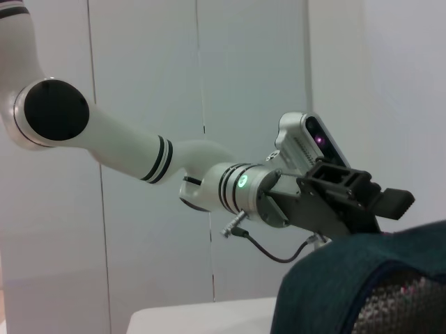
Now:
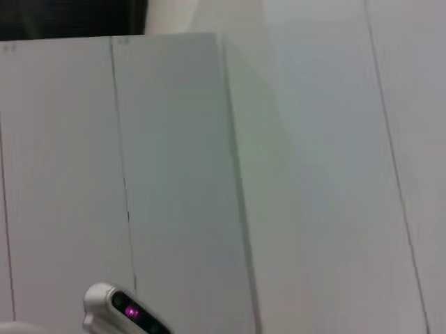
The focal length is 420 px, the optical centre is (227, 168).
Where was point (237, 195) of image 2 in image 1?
[307, 104]
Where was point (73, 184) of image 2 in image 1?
[156, 85]
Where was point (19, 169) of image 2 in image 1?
[108, 69]
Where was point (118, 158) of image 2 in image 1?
[197, 63]
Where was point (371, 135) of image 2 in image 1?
out of view
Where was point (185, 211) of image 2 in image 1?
[256, 116]
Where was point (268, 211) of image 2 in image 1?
[342, 115]
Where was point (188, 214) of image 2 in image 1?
[259, 120]
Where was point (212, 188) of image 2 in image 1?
[284, 97]
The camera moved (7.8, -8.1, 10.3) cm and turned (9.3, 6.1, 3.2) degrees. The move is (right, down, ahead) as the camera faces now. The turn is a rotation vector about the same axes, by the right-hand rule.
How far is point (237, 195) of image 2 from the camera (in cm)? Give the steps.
Same point in image 1: (307, 104)
Lens distortion: small
Corrected for the turn = (307, 104) rotated by (-9.3, -6.1, -3.2) degrees = (259, 170)
Parallax in y = 170 - 195 = -25 px
Pixels from centre = 170 - 168 = 2 px
Depth = (focal length * move down - pixels from centre * move ahead) / parallax = (420 * (-8.1) - 2 * 10.3) / (-25) = (-3402 - 20.6) / (-25) = -3422.6 / (-25) = 136.9 cm
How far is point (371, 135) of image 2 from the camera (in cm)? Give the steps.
Same point in image 1: out of view, so can't triangulate
Depth by eye ≈ 63.4 cm
